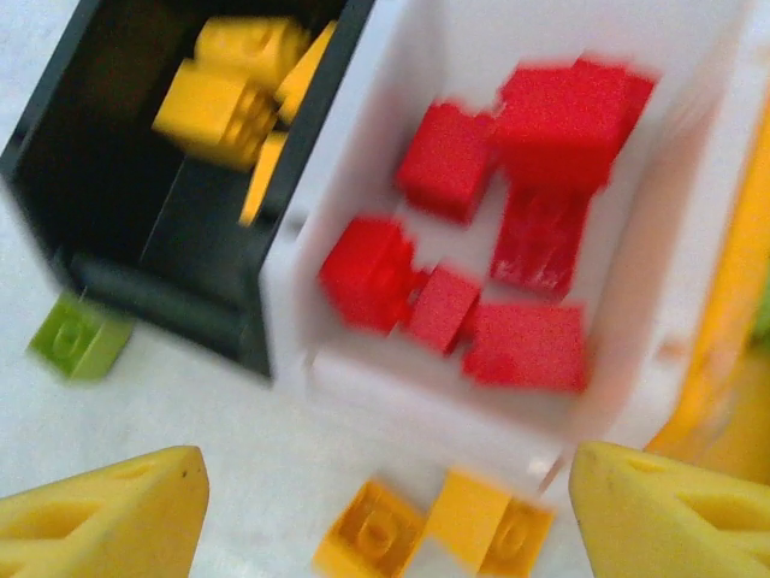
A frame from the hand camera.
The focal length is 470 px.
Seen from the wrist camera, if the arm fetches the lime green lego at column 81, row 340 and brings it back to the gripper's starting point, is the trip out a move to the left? Yes.
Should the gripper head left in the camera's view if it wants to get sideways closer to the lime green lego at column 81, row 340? Yes.
